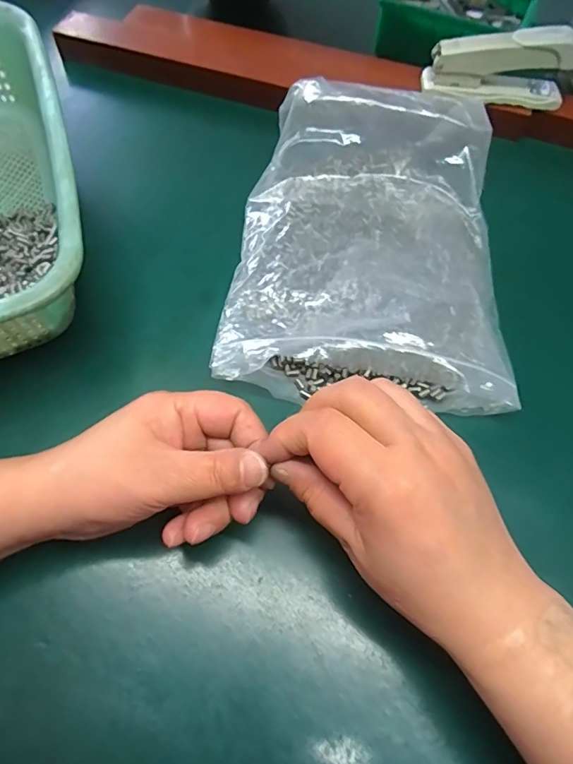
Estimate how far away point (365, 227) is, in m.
0.30
